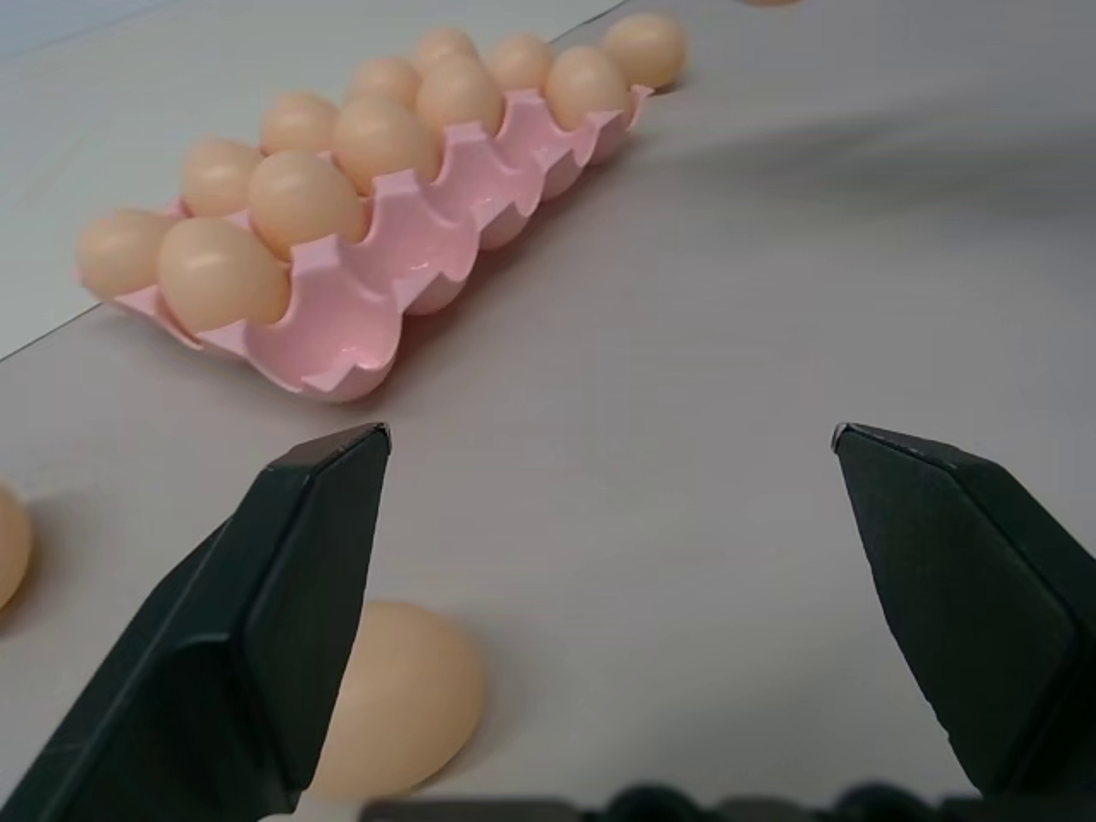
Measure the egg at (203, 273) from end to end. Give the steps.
Physical size: about 3.9 cm
Endpoints: (160, 279), (282, 264)
Size in pixels = sqrt((282 - 160)^2 + (279 - 264)^2) = 123 px
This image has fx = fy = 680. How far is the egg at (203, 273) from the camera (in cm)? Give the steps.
Distance = focal length * physical size / size in pixels = 680 * 3.9 / 123 = 21.6 cm
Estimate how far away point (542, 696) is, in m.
0.16
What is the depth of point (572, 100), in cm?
30.4
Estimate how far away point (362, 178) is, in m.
0.27
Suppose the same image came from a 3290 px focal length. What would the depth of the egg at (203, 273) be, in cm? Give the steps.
Distance = focal length * physical size / size in pixels = 3290 * 3.9 / 123 = 104.3 cm
